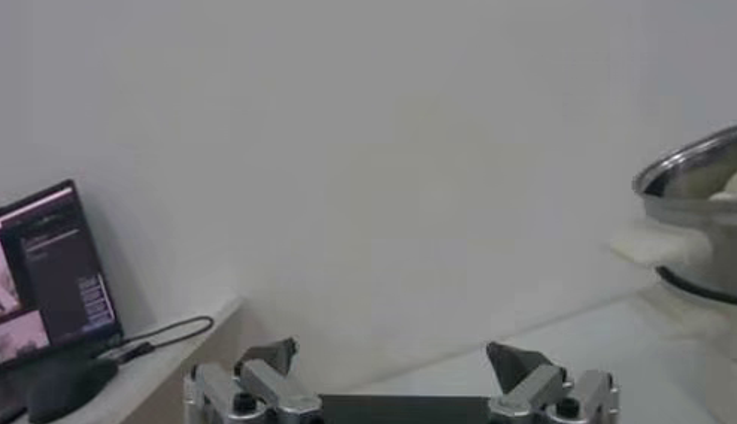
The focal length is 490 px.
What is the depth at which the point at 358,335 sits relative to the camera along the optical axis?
0.733 m

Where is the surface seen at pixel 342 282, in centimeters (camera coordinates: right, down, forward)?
(-3.8, 10.4, 72.2)

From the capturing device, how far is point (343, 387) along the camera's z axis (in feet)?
2.455

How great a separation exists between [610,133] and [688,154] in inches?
7.84

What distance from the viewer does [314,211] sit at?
70.7 cm

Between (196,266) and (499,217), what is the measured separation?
17.74 inches

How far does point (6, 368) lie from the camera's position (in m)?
0.754

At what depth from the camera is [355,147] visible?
0.687 meters

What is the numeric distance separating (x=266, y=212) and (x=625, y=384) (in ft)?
1.648

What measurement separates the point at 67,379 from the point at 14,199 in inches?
15.64

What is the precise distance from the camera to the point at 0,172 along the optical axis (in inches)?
29.20

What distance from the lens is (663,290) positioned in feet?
1.319

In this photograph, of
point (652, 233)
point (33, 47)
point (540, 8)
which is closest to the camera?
point (652, 233)

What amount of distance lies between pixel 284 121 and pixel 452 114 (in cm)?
23.2

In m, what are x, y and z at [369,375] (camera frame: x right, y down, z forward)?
(0.001, 0.249, 0.742)

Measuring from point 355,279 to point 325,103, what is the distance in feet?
0.832

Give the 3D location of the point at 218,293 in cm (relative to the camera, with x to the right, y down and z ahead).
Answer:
(-22.7, 12.3, 74.0)

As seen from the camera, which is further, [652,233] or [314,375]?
[314,375]

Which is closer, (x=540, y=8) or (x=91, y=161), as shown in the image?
(x=540, y=8)

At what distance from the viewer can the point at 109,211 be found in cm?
73.4

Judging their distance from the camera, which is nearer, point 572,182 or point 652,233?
point 652,233

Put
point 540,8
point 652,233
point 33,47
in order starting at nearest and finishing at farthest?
point 652,233
point 540,8
point 33,47

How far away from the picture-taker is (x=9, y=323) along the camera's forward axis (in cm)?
74.8
